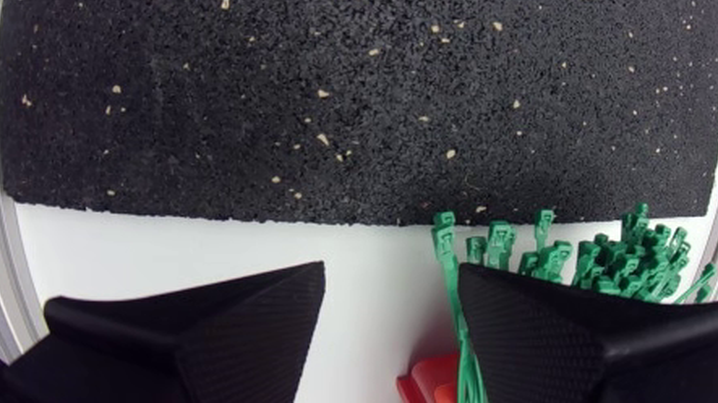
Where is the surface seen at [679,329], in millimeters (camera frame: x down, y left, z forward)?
(24, -53, 42)

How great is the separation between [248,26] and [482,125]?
0.125m

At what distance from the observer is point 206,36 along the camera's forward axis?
0.141 meters

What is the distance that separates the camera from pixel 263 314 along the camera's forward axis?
0.084 meters

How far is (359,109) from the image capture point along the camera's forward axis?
166mm

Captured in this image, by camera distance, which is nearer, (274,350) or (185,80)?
(274,350)

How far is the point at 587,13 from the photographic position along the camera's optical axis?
16.9cm

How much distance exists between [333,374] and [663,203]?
0.301 metres

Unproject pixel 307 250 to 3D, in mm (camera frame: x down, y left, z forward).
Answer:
(26, 27, 191)

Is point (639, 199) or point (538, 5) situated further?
point (639, 199)

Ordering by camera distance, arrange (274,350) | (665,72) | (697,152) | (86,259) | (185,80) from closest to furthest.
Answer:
1. (274,350)
2. (185,80)
3. (86,259)
4. (665,72)
5. (697,152)

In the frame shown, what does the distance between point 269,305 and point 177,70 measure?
117 millimetres

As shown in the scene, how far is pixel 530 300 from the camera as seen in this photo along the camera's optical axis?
0.240ft

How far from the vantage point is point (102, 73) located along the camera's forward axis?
0.135 metres

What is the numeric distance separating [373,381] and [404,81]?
199mm

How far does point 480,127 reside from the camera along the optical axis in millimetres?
180

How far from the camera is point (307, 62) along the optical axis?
15.4 centimetres

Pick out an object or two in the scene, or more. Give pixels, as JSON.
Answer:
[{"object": "ties", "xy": [605, 261]}]
